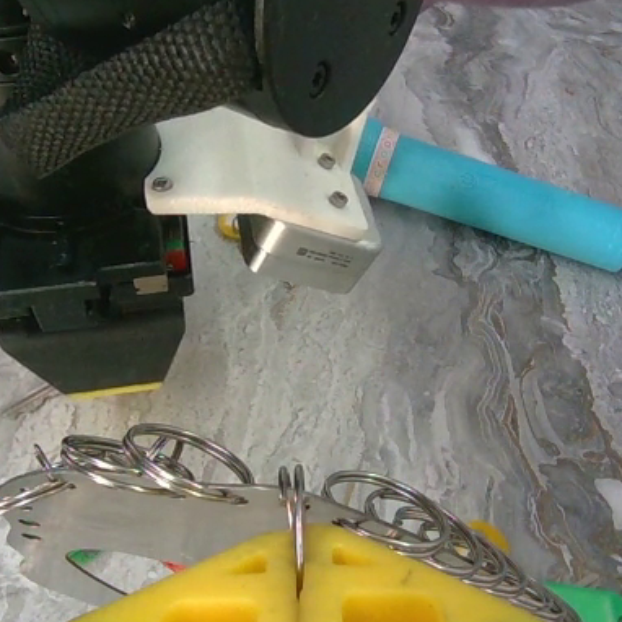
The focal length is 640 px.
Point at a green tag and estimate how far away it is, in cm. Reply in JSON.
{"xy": [606, 613], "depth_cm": 22.0}
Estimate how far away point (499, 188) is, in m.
0.32
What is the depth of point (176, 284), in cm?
18.0
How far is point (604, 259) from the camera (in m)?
0.32
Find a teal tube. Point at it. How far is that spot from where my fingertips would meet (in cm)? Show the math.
Where the fingertips would meet: at (299, 562), depth ≈ 9.3 cm
Teal tube: at (417, 175), depth ≈ 32.5 cm
Ahead = object depth - fingertip depth = 32.5 - 9.3 = 23.2 cm
Right of the fingertips ≈ 6.3 cm
Down from the fingertips ≈ -11.0 cm
Straight-line distance = √(ahead² + right² + down²) = √(23.2² + 6.3² + (-11.0)²) = 26.4 cm
